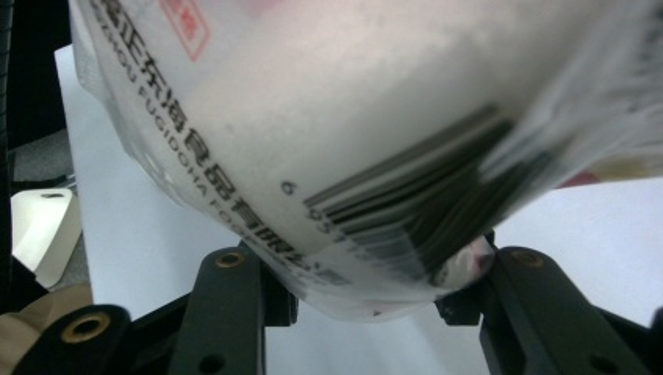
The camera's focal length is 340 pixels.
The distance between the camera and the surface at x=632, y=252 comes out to 157 mm.
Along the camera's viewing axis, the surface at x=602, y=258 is 157 mm out.
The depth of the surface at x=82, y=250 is 972 mm.
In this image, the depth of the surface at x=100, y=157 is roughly 232 mm.
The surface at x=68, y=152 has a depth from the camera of 1155 mm.
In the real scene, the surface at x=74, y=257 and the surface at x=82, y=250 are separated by 25 mm, point to point.
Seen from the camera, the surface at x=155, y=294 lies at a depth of 174 mm.
